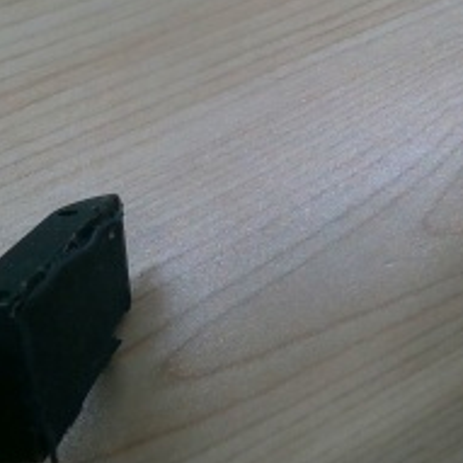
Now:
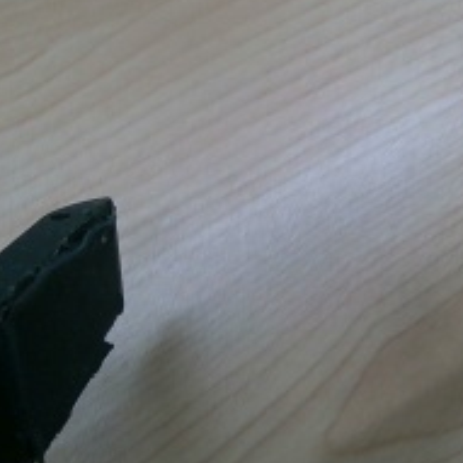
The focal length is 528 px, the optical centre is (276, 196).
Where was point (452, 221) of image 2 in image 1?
out of view
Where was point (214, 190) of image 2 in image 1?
[311, 29]
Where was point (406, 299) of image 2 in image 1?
out of view
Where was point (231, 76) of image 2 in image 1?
out of view
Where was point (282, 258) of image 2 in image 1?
[376, 85]
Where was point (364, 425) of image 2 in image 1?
[457, 217]
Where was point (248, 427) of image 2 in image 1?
[350, 213]
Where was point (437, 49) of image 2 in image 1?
out of view
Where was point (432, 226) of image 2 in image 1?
out of view
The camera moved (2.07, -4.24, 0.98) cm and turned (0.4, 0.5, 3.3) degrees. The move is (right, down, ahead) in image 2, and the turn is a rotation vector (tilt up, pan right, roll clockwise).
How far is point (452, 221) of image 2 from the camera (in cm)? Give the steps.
Same point in image 1: out of view, so can't triangulate
Depth by eye ≈ 12.6 cm
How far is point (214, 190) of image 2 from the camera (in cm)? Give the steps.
Same point in image 1: (311, 29)
Lens distortion: small
Without the rotation = (311, 29) rotated by (-0.4, -0.5, -3.3) degrees = (297, 32)
Shift in y = 32 - 190 = -158 px
Pixels from centre = 32 - 196 = -164 px
Depth = (focal length · move down - pixels from centre · move ahead) / shift = (528 · (-4.24) - (-164) · 0.98) / (-158) = (-2238.72 - (-160.72)) / (-158) = -2078 / (-158) = 13.2 cm
